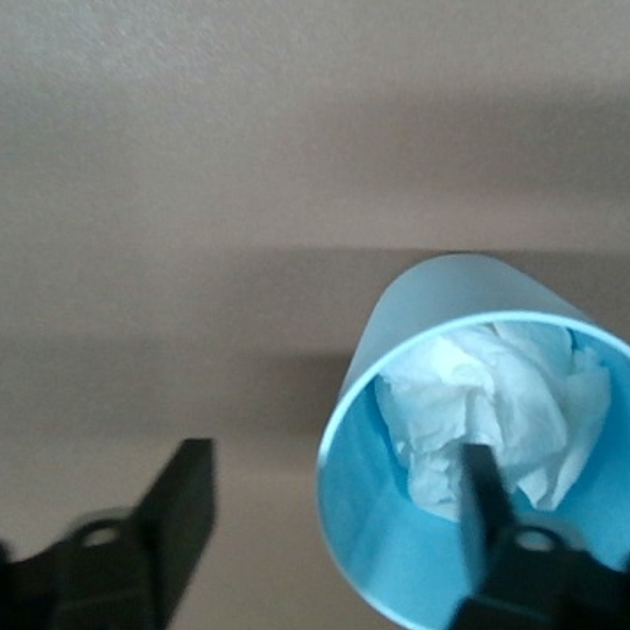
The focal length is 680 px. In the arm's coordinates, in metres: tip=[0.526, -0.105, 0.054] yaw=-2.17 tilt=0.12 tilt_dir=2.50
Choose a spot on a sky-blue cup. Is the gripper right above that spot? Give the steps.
Sky-blue cup: pixel (398, 551)
Where the gripper would land: (335, 499)
Error right in the picture: about 0.015 m
Error up in the picture: about -0.008 m
Picture right, in the arm's axes = (cos(yaw), sin(yaw)) = (cos(-2.17), sin(-2.17)) = (-0.564, -0.826)
Picture up, in the arm's axes = (-sin(yaw), cos(yaw)) = (0.826, -0.564)
Move = error right * picture right + error up * picture up = 0.015 * (-0.564, -0.826) + (-0.008) * (0.826, -0.564) = (-0.015, -0.008) m
New position = tip + move = (0.526, -0.105) + (-0.015, -0.008) = (0.511, -0.113) m
Distance to move = sqrt((-0.015)^2 + (-0.008)^2) = 0.017 m
Lined up (within 0.02 m)? 0.017 < 0.02, so yes
